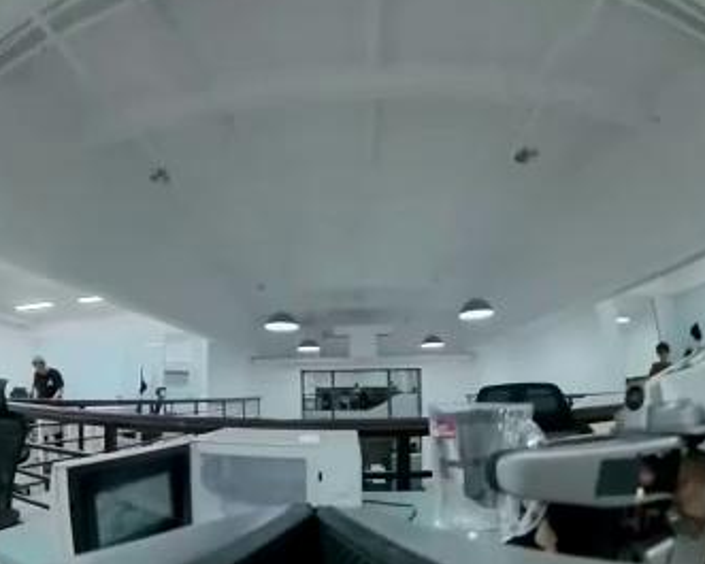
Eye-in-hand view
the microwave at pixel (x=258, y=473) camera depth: 666 mm.
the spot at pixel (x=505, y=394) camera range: 1075 mm.
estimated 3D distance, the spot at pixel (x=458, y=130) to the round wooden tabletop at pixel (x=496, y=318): Not in this picture.
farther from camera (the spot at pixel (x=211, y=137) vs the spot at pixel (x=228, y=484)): The spot at pixel (x=211, y=137).
